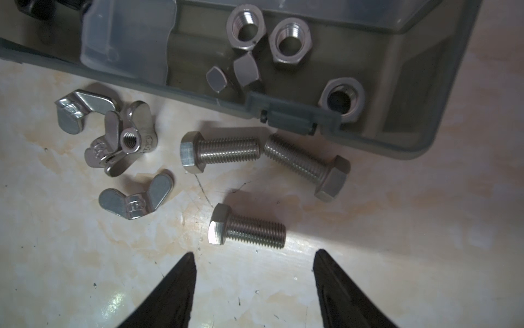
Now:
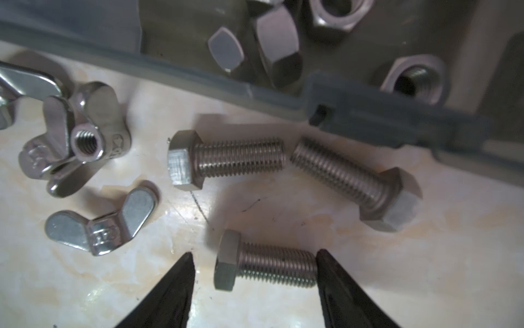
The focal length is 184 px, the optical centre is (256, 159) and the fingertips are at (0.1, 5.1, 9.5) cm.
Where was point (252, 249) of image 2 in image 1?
[237, 218]
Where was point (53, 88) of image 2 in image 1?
[111, 106]
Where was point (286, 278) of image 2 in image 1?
[261, 239]
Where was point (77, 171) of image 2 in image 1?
[122, 159]
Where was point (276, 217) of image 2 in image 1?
[258, 197]
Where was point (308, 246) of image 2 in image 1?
[282, 220]
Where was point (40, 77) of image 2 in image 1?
[103, 99]
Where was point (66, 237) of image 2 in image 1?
[111, 206]
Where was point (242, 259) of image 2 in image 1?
[229, 224]
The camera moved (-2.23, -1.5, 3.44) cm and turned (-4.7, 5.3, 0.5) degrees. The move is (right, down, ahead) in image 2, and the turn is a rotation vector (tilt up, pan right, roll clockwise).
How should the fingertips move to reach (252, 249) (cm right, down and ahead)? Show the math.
Match in image 1: (237, 218)
Lens distortion: small
Without the rotation = (237, 218) rotated by (4.7, -5.3, -0.5) degrees = (221, 203)
Parallax in y = 203 - 249 = -46 px
Pixels from centre = 203 - 159 = 44 px
Depth = (focal length * move down - pixels from centre * move ahead) / parallax = (184 * (-1.5) - 44 * 3.44) / (-46) = (-276 - 151.36) / (-46) = -427.36 / (-46) = 9.3 cm
Right of the camera ≈ -0.2 cm
Down from the camera ≈ 4.2 cm
Offset = (right, down, depth) - fingertips = (-0.2, 4.2, 9.3) - (0.1, 5.1, 9.5) = (-0.3, -0.9, -0.2) cm
Between the fingers? yes
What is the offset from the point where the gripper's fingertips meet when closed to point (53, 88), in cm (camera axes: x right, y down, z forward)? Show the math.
Match in image 1: (111, 106)
Lens distortion: small
Without the rotation = (111, 106) rotated by (4.7, -5.3, -0.5) degrees = (76, 85)
Parallax in x = 76 - 53 = 23 px
Pixels from centre = 76 - 256 = -180 px
Depth = (focal length * move right - pixels from centre * move ahead) / parallax = (184 * (-2.23) - (-180) * 3.44) / 23 = (-410.32 - (-619.2)) / 23 = 208.88 / 23 = 9.1 cm
Right of the camera ≈ -10.1 cm
Down from the camera ≈ -3.3 cm
Offset = (right, down, depth) - fingertips = (-10.1, -3.3, 9.1) - (0.1, 5.1, 9.5) = (-10.2, -8.4, -0.4) cm
Between the fingers? no
